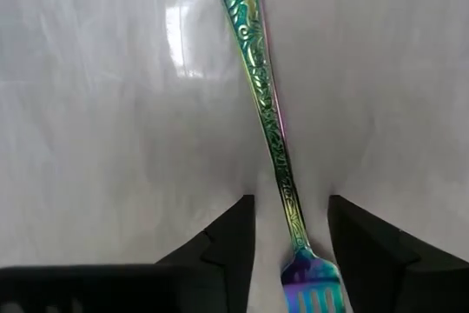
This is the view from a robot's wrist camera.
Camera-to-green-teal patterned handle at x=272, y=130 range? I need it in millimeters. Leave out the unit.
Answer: 97
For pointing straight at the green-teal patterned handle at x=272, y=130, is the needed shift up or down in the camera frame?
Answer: up
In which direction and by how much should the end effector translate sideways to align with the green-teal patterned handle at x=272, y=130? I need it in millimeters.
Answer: left 8
